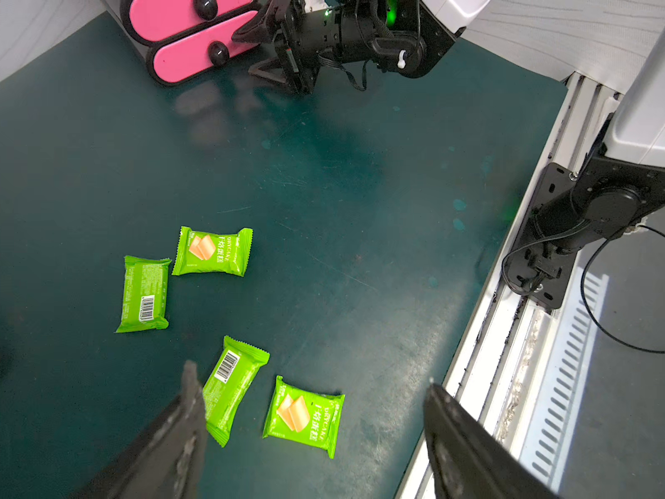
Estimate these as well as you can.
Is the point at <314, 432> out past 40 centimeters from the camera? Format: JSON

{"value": false}

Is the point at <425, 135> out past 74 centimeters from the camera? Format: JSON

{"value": false}

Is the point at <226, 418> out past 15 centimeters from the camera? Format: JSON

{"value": true}

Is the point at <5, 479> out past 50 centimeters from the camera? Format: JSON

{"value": false}

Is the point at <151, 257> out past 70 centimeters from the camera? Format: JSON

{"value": false}

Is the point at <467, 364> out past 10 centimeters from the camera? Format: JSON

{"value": true}

